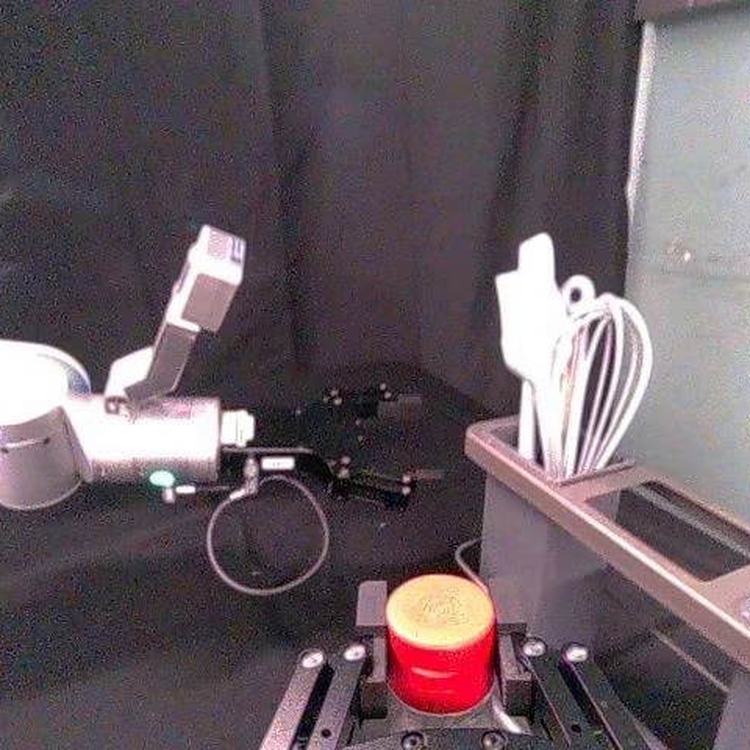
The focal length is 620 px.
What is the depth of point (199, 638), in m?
0.397
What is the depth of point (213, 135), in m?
0.732
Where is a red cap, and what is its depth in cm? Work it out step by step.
Location: (441, 641)
Edges: (440, 574), (440, 713)
Size in the image = 713 - 574 = 139 px
True size ≈ 2.7 cm
Depth = focal length * true size / size in the image = 620 * 2.7 / 139 = 12.0 cm
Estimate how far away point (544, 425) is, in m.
0.302
